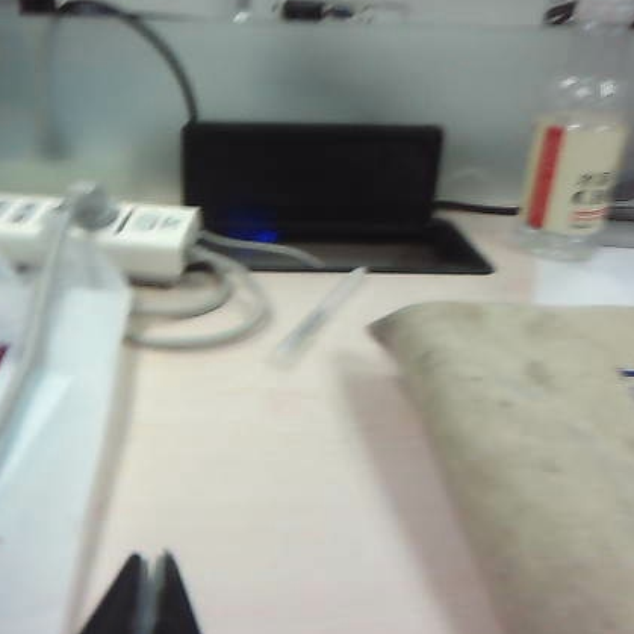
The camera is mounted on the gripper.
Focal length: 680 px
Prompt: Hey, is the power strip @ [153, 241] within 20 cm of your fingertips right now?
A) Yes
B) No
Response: B

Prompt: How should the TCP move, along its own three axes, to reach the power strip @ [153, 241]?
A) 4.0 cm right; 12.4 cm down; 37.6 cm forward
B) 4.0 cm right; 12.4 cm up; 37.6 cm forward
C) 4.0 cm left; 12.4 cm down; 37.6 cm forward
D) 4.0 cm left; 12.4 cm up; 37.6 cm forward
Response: C

